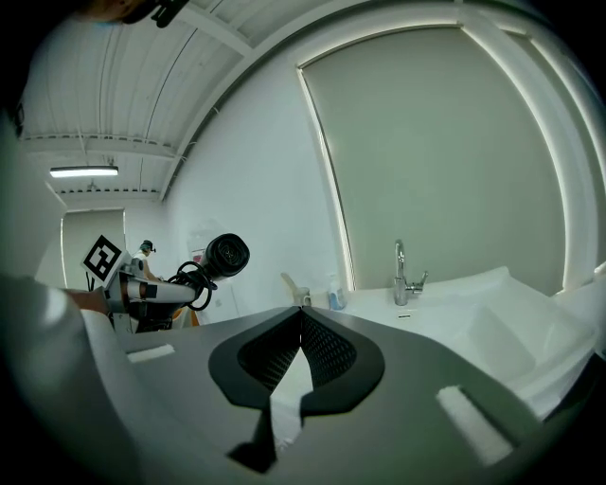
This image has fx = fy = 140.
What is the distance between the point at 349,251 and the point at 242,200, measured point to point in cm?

79.1

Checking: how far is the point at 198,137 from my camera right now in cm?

143.4

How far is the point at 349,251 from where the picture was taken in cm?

75.1

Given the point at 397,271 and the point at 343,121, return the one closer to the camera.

point at 397,271

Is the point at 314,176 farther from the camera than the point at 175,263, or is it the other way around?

point at 175,263

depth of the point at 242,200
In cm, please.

95.1

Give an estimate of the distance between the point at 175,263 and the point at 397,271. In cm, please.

345.6

